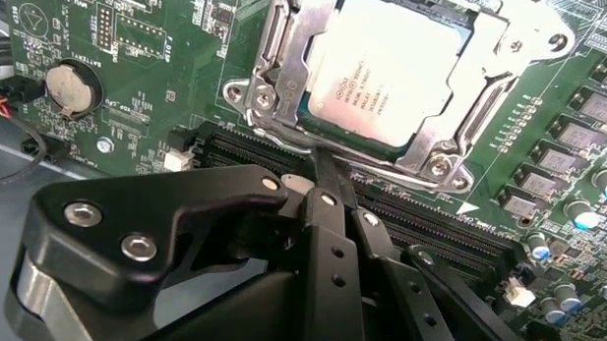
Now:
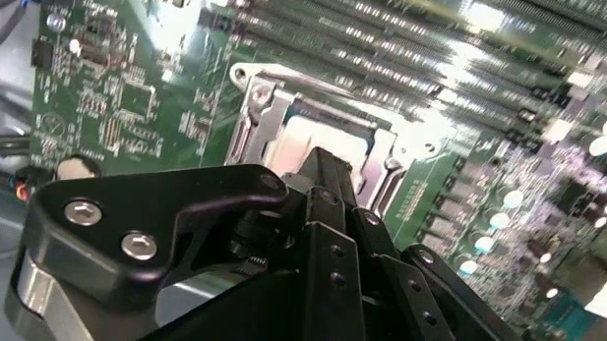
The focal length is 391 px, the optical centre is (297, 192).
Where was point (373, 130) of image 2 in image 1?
[472, 14]
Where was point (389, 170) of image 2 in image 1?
[488, 79]
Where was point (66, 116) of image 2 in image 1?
[48, 6]
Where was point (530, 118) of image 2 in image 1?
out of view
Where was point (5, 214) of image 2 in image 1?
out of view
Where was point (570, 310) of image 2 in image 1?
out of view
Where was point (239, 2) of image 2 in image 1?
out of view
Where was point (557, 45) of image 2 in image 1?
out of view
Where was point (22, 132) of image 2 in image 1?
[5, 33]
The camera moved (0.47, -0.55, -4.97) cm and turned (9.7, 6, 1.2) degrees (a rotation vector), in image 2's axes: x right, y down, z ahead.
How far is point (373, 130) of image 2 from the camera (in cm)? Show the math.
In image 1: (472, 14)
Lens distortion: small
Without the rotation = (472, 14) rotated by (-9.7, -6, -1.2) degrees = (414, 91)
Shift in x = 414 - 373 = 41 px
Pixels from centre = 414 - 297 = 117 px
Depth = (focal length * move right - pixels from centre * move ahead) / shift = (391 * 0.47 - 117 * (-4.97)) / 41 = (183.77 - (-581.49)) / 41 = 765.26 / 41 = 18.7 cm
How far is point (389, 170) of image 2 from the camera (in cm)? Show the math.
In image 1: (488, 79)
Lens distortion: small
Without the rotation = (488, 79) rotated by (-9.7, -6, -1.2) degrees = (433, 148)
Shift in x = 433 - 389 = 44 px
Pixels from centre = 433 - 297 = 136 px
Depth = (focal length * move right - pixels from centre * move ahead) / shift = (391 * 0.47 - 136 * (-4.97)) / 44 = (183.77 - (-675.92)) / 44 = 859.69 / 44 = 19.5 cm
